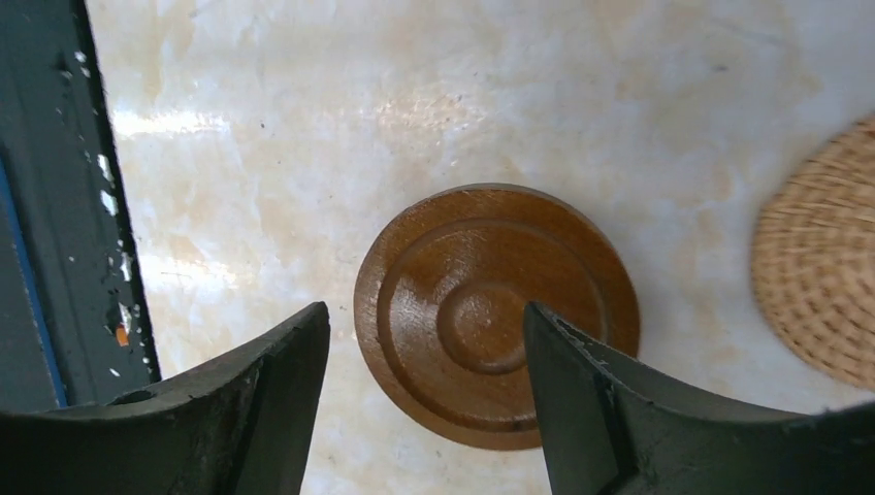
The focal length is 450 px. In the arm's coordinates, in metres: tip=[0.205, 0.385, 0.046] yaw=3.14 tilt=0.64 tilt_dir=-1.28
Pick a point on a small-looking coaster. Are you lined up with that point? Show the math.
Small-looking coaster: at (812, 267)
Spot straight below the gripper: (441, 286)
Error right in the image ≈ 0.124 m
Error up in the image ≈ 0.016 m
Image right, in the arm's axes = (cos(yaw), sin(yaw)) = (cos(3.14), sin(3.14)) = (-1.000, 0.002)
Image up, in the arm's axes = (-sin(yaw), cos(yaw)) = (-0.002, -1.000)
Move = error right · image right + error up · image up = 0.124 · (-1.000, 0.002) + 0.016 · (-0.002, -1.000) = (-0.124, -0.016) m
Goal = tip + move = (0.205, 0.385) + (-0.124, -0.016) = (0.081, 0.369) m
Length of the move = √((-0.124)² + (-0.016)²) = 0.125 m
Lined up (within 0.02 m)? 0.125 ≥ 0.02, so no
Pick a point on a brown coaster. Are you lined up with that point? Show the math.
Brown coaster: at (490, 248)
Spot straight below the gripper: (441, 286)
Error right in the image ≈ 0.019 m
Error up in the image ≈ 0.016 m
Image right, in the arm's axes = (cos(yaw), sin(yaw)) = (cos(3.14), sin(3.14)) = (-1.000, 0.002)
Image up, in the arm's axes = (-sin(yaw), cos(yaw)) = (-0.002, -1.000)
Move = error right · image right + error up · image up = 0.019 · (-1.000, 0.002) + 0.016 · (-0.002, -1.000) = (-0.019, -0.016) m
Goal = tip + move = (0.205, 0.385) + (-0.019, -0.016) = (0.186, 0.369) m
Length of the move = √((-0.019)² + (-0.016)²) = 0.025 m
Lined up (within 0.02 m)? 0.025 ≥ 0.02, so no
